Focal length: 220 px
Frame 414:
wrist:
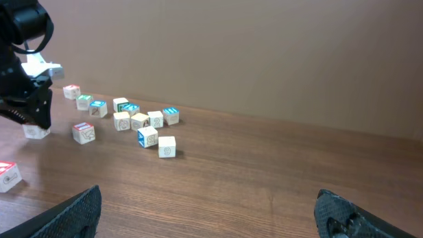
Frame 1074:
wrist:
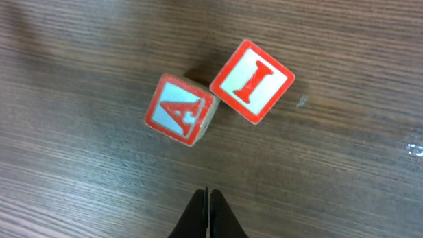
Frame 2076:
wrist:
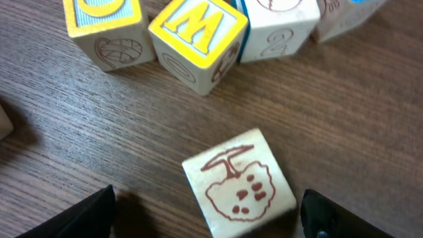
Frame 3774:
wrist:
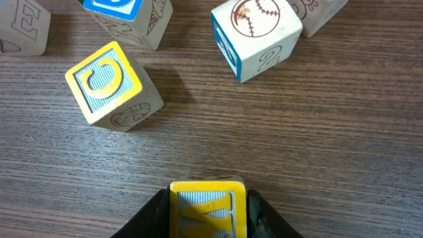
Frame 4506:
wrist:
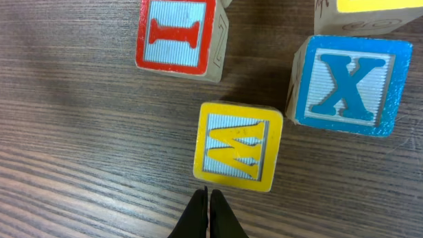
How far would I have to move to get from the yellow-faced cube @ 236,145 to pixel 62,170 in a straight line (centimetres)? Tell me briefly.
They're about 12.0cm apart.
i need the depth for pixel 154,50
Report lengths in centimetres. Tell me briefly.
Close to 8.4cm.
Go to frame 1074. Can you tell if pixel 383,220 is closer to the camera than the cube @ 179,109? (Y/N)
N
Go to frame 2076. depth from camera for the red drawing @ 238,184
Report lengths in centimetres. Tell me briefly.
About 7.4cm.
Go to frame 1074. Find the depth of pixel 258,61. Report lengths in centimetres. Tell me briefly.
It's roughly 10.3cm from the lens.
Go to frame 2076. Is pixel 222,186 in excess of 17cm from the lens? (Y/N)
N
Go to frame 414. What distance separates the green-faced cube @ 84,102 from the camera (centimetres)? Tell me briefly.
The depth is 53.8cm.
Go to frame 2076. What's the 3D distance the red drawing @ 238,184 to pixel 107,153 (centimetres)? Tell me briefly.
Roughly 6.5cm.
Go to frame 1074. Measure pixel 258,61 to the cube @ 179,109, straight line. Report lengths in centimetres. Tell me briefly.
It comes to 4.5cm.
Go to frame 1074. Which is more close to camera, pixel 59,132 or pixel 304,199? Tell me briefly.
The closer one is pixel 304,199.
